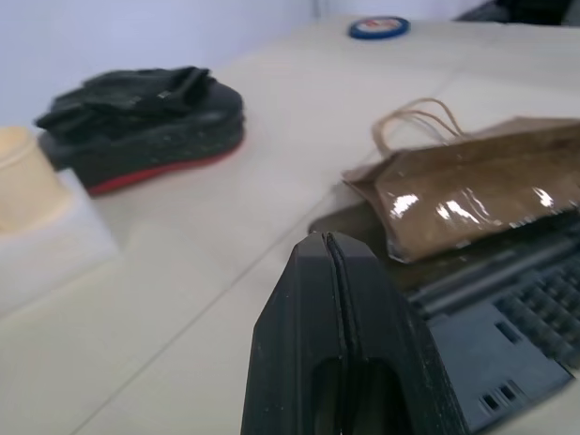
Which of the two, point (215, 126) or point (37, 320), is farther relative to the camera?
point (215, 126)

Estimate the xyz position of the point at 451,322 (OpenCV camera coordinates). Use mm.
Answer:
(96, 62, 217)

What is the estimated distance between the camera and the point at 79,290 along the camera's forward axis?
299 millimetres

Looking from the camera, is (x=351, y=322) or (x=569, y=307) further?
(x=569, y=307)

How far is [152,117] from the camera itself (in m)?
0.373

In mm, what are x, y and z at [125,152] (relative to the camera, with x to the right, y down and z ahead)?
(-167, -66, 373)

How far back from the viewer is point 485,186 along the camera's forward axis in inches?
10.59

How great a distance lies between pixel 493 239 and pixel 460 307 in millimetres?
67

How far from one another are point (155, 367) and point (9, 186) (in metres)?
0.173

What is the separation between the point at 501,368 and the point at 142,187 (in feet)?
1.183

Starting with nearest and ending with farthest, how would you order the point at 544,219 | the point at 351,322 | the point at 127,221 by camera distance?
1. the point at 351,322
2. the point at 544,219
3. the point at 127,221

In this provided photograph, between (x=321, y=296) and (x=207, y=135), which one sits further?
(x=207, y=135)

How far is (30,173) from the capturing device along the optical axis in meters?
0.277

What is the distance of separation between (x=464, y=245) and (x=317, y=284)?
222 mm

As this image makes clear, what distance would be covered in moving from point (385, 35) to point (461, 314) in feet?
1.989

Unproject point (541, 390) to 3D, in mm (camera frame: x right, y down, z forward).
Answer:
(127, 88, 184)

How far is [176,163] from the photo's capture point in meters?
0.403

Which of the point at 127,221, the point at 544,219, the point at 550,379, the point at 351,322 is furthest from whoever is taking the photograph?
the point at 127,221

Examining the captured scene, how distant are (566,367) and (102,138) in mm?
408

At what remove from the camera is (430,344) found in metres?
0.063

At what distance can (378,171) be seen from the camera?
0.264m

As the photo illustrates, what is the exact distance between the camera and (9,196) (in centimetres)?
27.1

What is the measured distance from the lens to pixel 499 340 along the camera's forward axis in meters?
0.205
